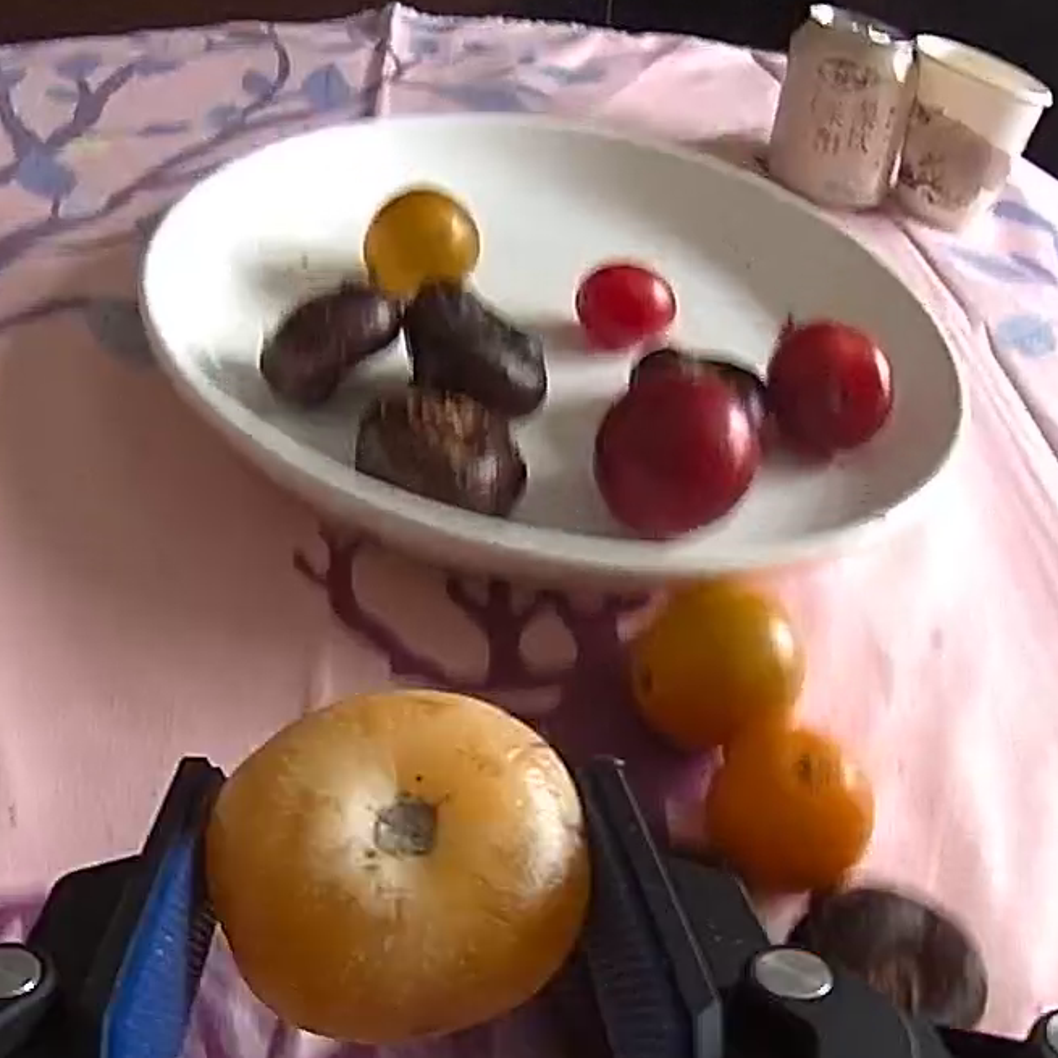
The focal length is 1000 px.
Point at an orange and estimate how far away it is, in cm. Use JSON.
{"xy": [789, 808], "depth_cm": 16.8}
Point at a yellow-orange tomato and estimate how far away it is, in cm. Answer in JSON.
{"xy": [403, 837], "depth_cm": 9.8}
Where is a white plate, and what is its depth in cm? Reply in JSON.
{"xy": [267, 233], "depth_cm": 33.2}
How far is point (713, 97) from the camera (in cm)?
51.6
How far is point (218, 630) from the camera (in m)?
0.227
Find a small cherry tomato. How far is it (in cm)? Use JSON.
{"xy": [627, 306], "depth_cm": 29.4}
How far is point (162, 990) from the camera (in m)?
0.087
